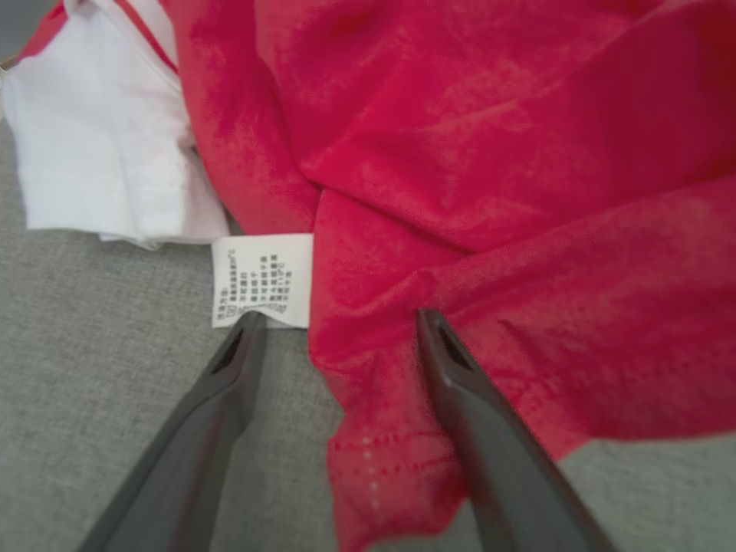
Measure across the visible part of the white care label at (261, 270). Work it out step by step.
True span ≈ 2.2 cm
Opposite edges: (261, 235), (261, 313)
Span in pixels = 313 − 235 = 78 px
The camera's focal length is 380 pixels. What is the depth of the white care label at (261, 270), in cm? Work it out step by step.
Depth = focal length × true span ÷ span in pixels = 380 × 2.2 ÷ 78 = 10.7 cm
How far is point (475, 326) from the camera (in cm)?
9.8
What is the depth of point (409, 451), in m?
0.083
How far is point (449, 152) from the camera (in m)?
0.102
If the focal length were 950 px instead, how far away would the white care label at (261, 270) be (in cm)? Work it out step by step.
Depth = focal length × true span ÷ span in pixels = 950 × 2.2 ÷ 78 = 26.8 cm
